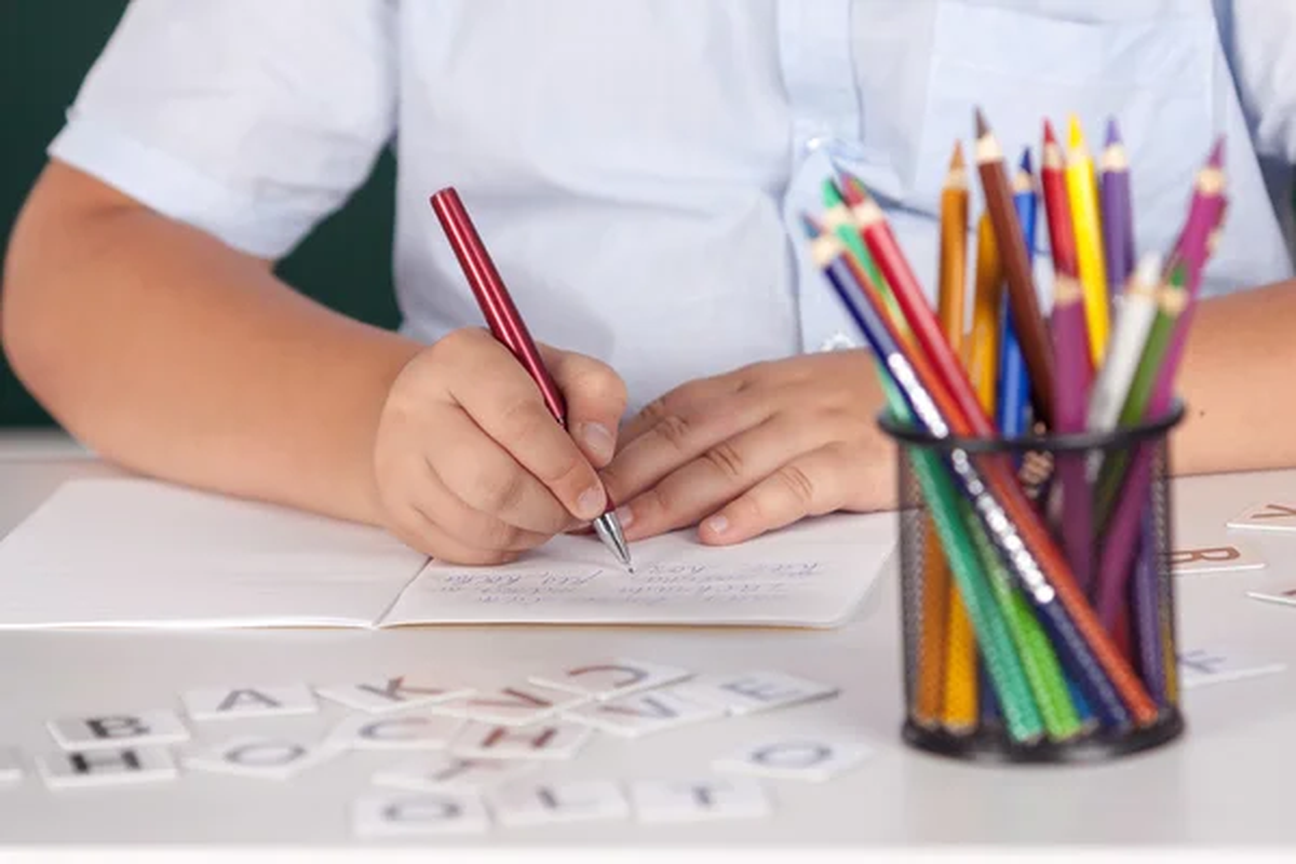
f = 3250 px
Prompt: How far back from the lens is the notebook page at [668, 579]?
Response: 115.6 cm

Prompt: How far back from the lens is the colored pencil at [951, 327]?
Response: 93.1 cm

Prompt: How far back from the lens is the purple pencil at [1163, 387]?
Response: 90.2 cm

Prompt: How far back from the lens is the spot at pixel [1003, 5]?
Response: 147.8 cm

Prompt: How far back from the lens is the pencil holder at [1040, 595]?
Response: 90.2 cm

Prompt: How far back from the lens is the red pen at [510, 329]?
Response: 115.9 cm

